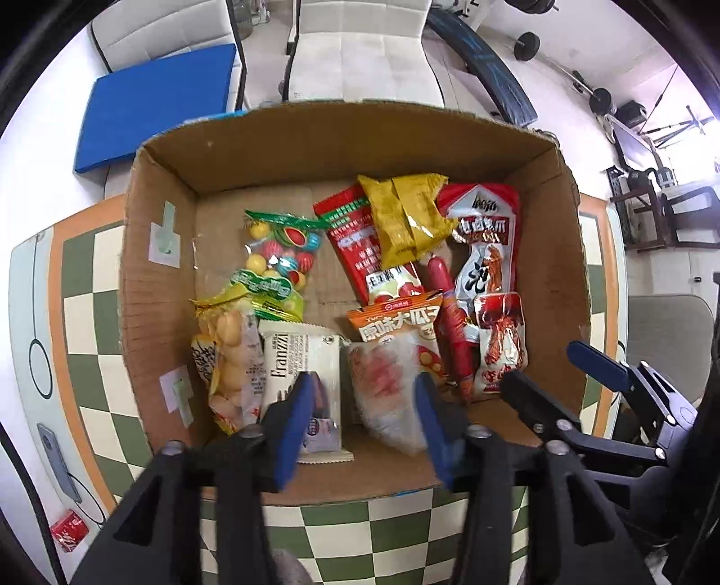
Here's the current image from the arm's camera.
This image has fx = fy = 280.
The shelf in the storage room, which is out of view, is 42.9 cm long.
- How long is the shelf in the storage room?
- The shelf in the storage room is 42.9 cm long.
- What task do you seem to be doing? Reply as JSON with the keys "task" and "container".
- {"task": "picking or placing packaged snacks", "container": "cardboard box"}
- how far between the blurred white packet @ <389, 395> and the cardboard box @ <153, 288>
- Best guess: 19.1 cm.
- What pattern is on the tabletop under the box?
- Green and cream checks
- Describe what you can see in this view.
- An open cardboard box holding a variety of packaged snacks sits on a table with a green and cream checked surface. Dark gripper parts with blue-tinted fingers reach in from the bottom and right. Around the table are white chairs, a blue cushion and some exercise weights on the floor.
